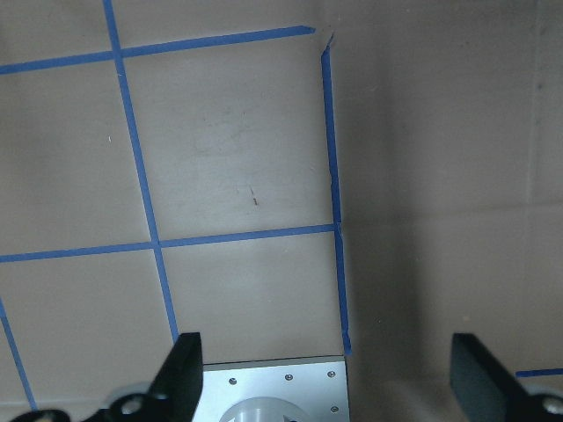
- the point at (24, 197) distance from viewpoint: 53.9 centimetres
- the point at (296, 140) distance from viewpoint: 50.8 centimetres
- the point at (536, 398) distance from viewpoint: 10.8 centimetres
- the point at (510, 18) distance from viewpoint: 46.1 centimetres
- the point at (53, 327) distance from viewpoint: 59.1 centimetres
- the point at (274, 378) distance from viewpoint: 59.4 centimetres
